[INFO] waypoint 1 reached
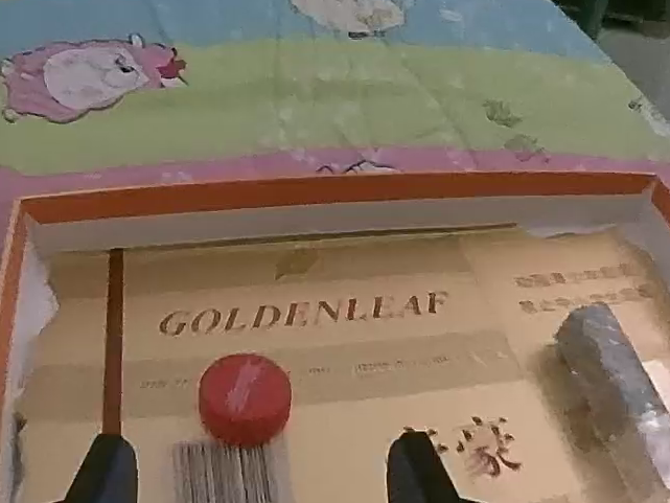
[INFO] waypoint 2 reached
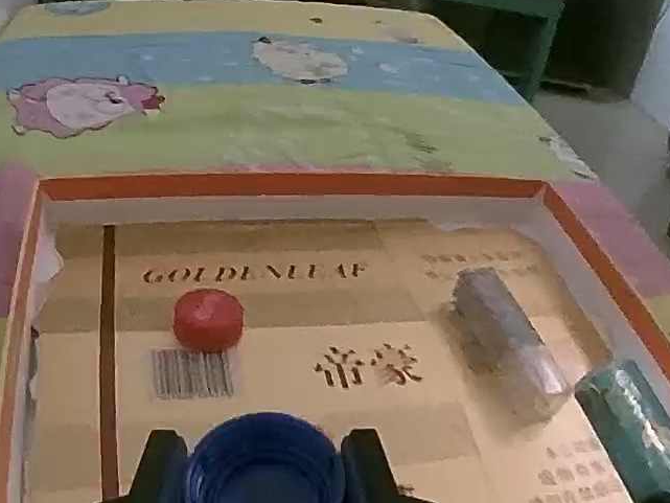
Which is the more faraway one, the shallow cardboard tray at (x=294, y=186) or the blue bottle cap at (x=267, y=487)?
Of the pair the shallow cardboard tray at (x=294, y=186) and the blue bottle cap at (x=267, y=487), the one farther out is the shallow cardboard tray.
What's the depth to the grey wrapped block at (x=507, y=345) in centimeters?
The grey wrapped block at (x=507, y=345) appears at a camera distance of 27.5 cm.
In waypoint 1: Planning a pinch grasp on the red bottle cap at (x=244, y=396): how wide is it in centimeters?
Width-wise, the red bottle cap at (x=244, y=396) comes in at 3.0 cm.
